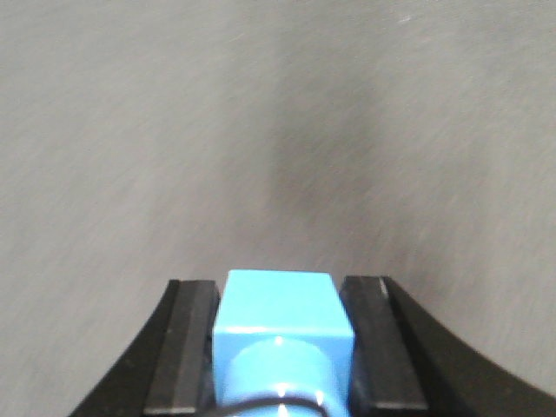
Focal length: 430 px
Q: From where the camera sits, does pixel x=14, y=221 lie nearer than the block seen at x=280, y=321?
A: No
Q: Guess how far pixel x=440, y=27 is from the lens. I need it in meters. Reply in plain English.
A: Roughly 0.240 meters from the viewpoint.
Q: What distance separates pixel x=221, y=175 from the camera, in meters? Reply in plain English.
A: Around 0.235 meters.
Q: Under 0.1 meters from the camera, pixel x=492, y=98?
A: No
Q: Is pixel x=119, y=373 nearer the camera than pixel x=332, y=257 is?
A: Yes
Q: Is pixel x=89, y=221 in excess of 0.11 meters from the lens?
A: Yes
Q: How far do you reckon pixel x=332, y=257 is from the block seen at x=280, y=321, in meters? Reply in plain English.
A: approx 0.143 meters
